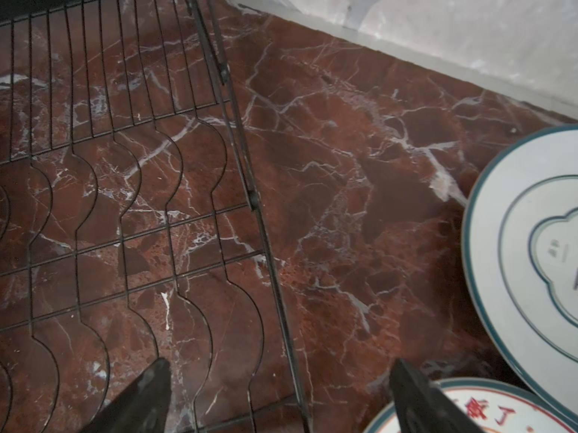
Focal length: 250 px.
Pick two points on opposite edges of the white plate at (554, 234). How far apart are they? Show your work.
True span ≈ 18.1 cm
Opposite edges: (553, 128), (553, 407)
Span in pixels = 407 − 128 = 279 px
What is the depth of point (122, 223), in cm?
21.8
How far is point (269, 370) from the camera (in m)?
0.184
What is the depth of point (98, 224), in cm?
21.9
